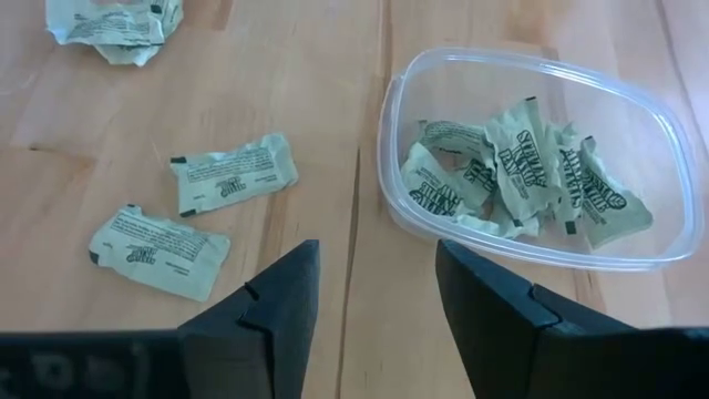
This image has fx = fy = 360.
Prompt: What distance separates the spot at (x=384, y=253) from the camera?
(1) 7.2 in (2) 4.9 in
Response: (1) 7.2 in

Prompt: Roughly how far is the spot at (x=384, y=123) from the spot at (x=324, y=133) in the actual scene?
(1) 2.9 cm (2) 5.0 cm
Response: (2) 5.0 cm

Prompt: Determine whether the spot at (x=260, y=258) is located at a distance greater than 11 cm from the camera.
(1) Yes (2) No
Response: (1) Yes

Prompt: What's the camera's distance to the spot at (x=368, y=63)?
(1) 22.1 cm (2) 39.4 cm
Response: (1) 22.1 cm

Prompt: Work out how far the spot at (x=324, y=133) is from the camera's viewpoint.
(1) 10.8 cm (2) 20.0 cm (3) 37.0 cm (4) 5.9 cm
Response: (2) 20.0 cm

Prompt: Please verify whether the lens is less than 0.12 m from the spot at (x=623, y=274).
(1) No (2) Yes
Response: (1) No

